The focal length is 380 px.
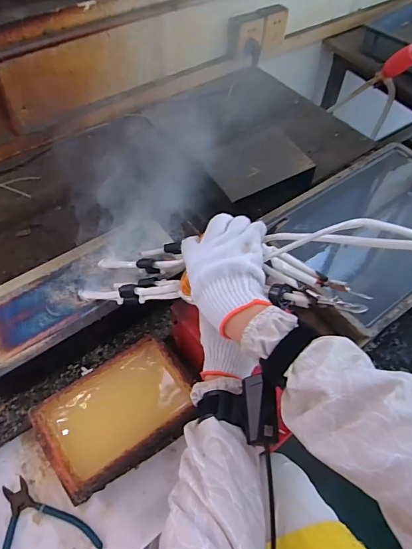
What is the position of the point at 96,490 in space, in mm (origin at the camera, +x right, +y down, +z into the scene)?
(-147, 294, 500)

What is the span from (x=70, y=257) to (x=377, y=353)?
1.33m

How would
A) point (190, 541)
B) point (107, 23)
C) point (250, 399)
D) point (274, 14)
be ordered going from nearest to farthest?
1. point (190, 541)
2. point (250, 399)
3. point (107, 23)
4. point (274, 14)

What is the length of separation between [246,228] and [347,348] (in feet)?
0.58

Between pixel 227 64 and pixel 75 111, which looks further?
pixel 227 64

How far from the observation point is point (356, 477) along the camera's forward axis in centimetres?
26.3

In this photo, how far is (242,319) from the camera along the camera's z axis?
373 mm

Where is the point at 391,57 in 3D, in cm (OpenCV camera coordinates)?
(54.0, -62.0, 113.3)

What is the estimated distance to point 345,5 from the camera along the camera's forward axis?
1283 millimetres

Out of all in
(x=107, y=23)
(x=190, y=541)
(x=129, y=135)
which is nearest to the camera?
(x=190, y=541)

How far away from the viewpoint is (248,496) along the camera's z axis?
32.9 centimetres

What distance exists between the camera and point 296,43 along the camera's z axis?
48.89 inches

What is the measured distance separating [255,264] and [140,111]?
814mm

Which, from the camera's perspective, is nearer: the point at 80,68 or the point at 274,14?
the point at 80,68

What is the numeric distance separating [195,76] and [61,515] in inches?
42.21

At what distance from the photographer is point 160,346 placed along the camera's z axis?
557mm

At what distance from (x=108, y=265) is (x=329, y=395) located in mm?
435

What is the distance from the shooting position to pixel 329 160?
3.208 ft

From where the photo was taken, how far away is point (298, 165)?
0.80m

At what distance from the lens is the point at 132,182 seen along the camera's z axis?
66.9 cm

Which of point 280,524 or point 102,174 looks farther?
point 102,174

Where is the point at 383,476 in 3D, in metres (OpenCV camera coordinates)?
(0.123, 0.141, 0.248)

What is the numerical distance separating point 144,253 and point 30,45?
0.53 meters
